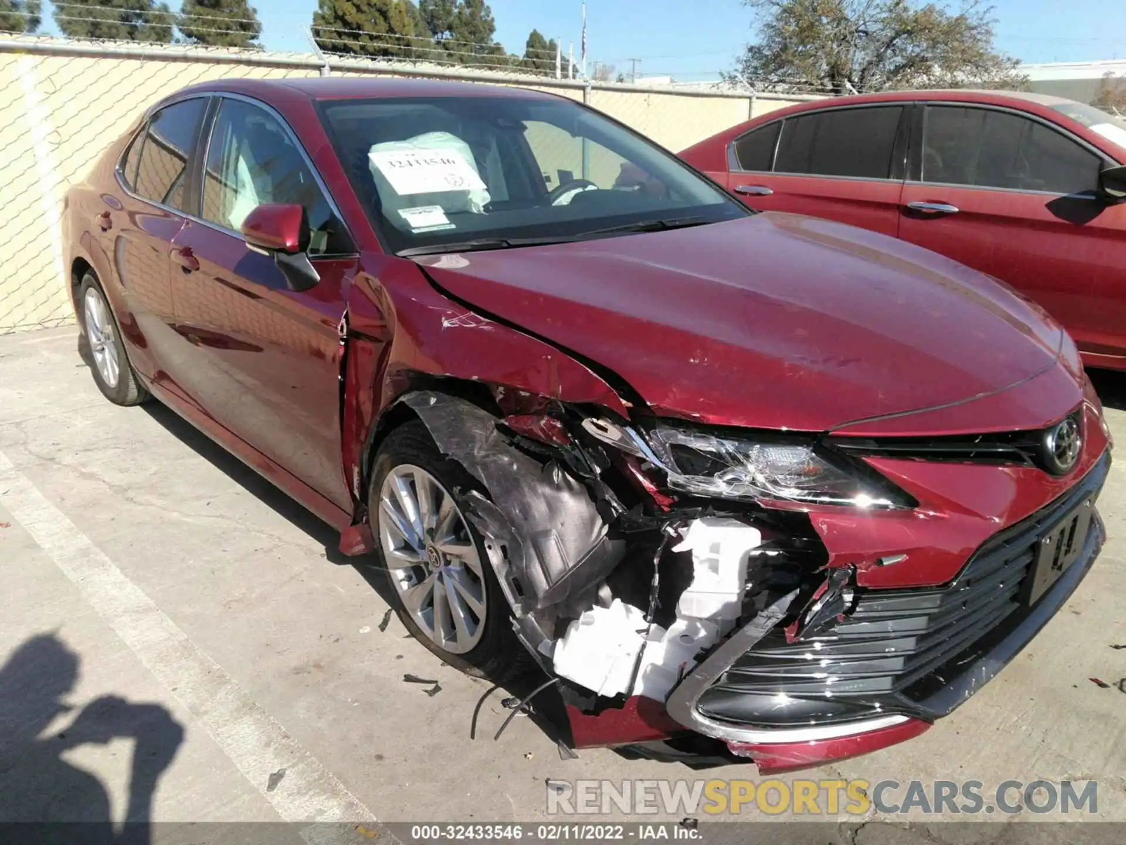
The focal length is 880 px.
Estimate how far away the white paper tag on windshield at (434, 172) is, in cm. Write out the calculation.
Opposite edges: (375, 175), (475, 169)
True size ≈ 32.2 cm
Size in pixels = √((475 - 375)² + (175 - 169)²) = 100 px
Depth = focal length · true size / size in pixels = 880 · 32.2 / 100 = 283.4 cm
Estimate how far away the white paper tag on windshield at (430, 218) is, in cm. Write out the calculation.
Opposite edges: (398, 210), (455, 226)
True size ≈ 18.2 cm
Size in pixels = √((455 - 398)² + (226 - 210)²) = 59 px
Depth = focal length · true size / size in pixels = 880 · 18.2 / 59 = 271.5 cm
